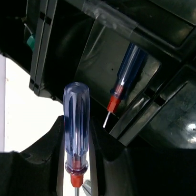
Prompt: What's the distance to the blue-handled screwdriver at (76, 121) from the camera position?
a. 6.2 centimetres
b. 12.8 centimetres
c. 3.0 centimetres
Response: b

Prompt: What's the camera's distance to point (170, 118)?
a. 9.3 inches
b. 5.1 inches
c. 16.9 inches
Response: a

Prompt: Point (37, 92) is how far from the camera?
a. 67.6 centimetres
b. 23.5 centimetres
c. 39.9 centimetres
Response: b

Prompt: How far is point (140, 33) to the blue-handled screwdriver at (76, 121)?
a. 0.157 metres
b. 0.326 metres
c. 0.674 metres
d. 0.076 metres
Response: d

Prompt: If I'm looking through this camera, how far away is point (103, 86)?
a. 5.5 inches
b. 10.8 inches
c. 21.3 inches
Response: b

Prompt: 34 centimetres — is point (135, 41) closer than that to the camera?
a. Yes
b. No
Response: a

